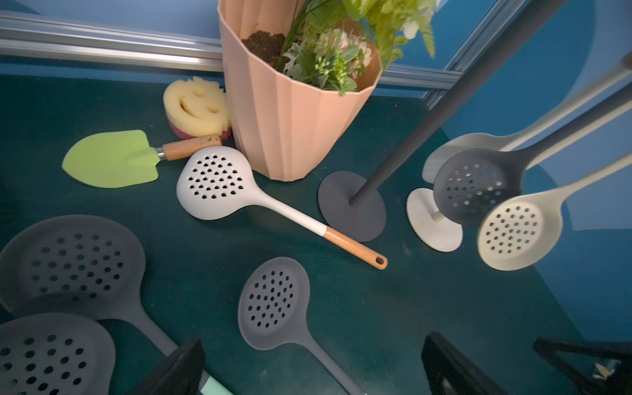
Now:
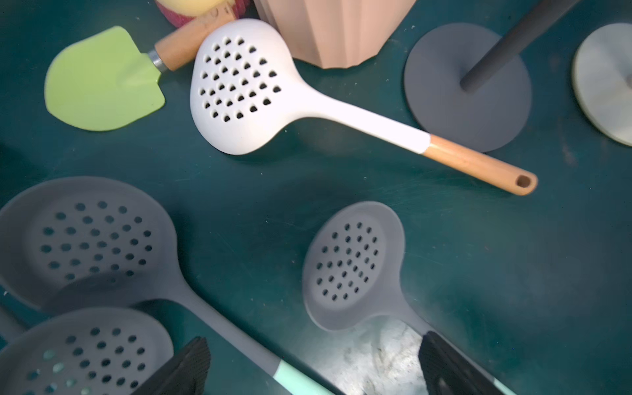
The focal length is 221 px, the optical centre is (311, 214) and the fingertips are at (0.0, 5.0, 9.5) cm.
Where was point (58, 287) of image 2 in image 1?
[30, 296]
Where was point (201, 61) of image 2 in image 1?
[194, 162]
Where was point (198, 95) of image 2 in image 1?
[186, 180]
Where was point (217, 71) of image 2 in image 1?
[204, 170]
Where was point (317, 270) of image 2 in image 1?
[249, 300]
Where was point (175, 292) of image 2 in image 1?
[130, 314]
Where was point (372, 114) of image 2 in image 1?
[295, 210]
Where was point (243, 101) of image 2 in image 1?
[217, 189]
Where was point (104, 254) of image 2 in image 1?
[79, 276]
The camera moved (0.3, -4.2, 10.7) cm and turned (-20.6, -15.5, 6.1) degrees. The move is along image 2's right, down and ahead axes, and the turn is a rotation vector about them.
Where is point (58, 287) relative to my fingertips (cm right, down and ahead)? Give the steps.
Match in image 1: (30, 296)
Lens distortion: small
With the camera's turn undone = (30, 296) rotated by (20.6, 15.5, -6.1) degrees = (164, 223)
Shift in x = 164 − 58 = 106 px
Pixels from centre = 164 − 311 = -147 px
Depth = (focal length × move right − pixels from centre × move ahead) ÷ shift = (221 × 0.3 − (-147) × 10.7) ÷ 106 = (66.3 − (-1572.9)) ÷ 106 = 1639.2 ÷ 106 = 15.5 cm
Right of the camera ≈ -17.9 cm
Down from the camera ≈ 4.7 cm
From the fingertips = (right, down, depth) − fingertips = (-17.9, 4.7, 15.5) − (0.0, 5.0, 9.5) = (-17.9, -0.3, 6.0) cm
If I closed now, would that point be between the fingertips? no
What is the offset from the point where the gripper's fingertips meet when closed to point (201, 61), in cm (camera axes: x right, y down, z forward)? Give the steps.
Match in image 1: (194, 162)
Lens distortion: small
With the camera's turn undone = (194, 162) rotated by (20.6, 15.5, -6.1) degrees = (243, 89)
Shift in x = 243 − 201 = 42 px
Pixels from centre = 243 − 311 = -68 px
Depth = (focal length × move right − pixels from centre × move ahead) ÷ shift = (221 × 0.3 − (-68) × 10.7) ÷ 42 = (66.3 − (-727.6)) ÷ 42 = 793.9 ÷ 42 = 18.9 cm
Right of the camera ≈ -9.4 cm
Down from the camera ≈ -12.2 cm
From the fingertips = (right, down, depth) − fingertips = (-9.4, -12.2, 18.9) − (0.0, 5.0, 9.5) = (-9.4, -17.2, 9.4) cm
If I closed now, would that point be between the fingertips? no
